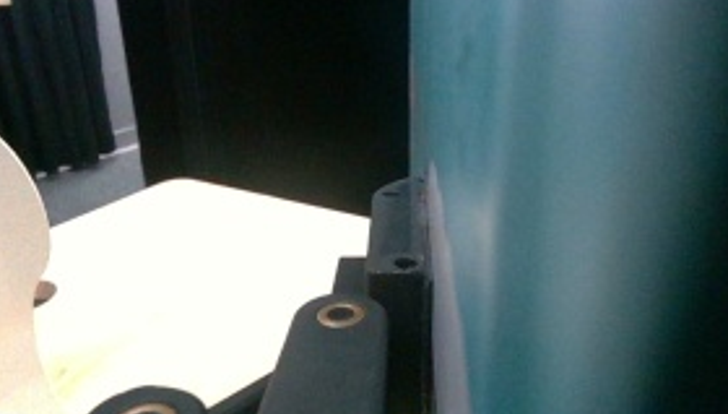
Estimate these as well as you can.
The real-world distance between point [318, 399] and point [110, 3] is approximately 2.484 metres.
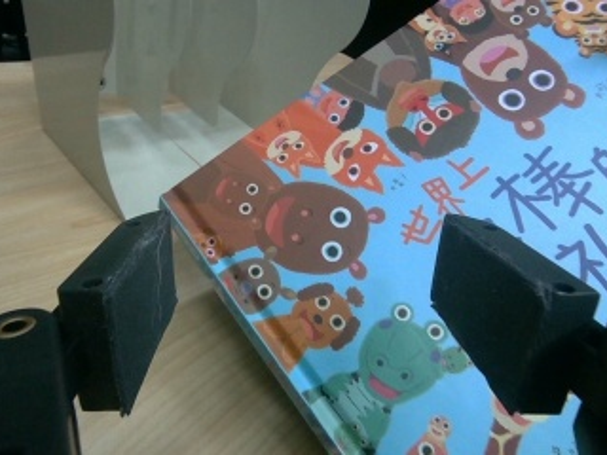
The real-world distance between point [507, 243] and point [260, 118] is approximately 0.330 metres.
